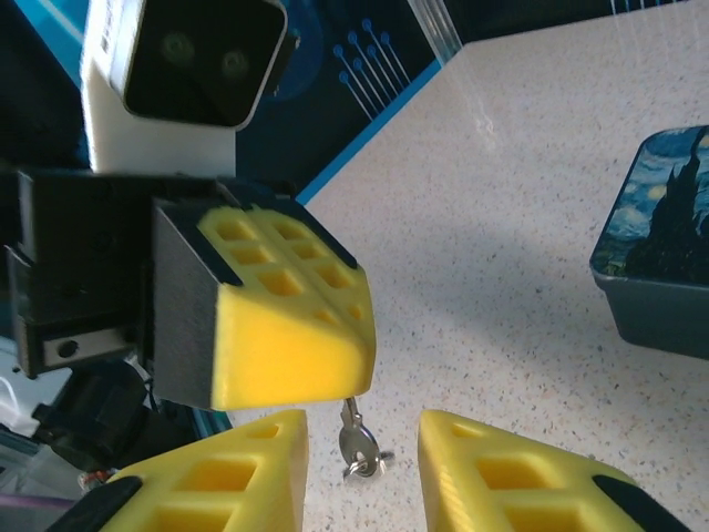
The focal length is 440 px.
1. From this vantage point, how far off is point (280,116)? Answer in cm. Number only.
74.7
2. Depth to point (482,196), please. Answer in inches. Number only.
18.7
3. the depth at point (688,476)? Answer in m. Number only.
0.226
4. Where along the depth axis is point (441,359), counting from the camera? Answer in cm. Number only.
36.4
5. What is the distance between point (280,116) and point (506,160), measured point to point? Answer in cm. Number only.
41.7
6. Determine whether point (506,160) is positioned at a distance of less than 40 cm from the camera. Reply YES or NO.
NO.
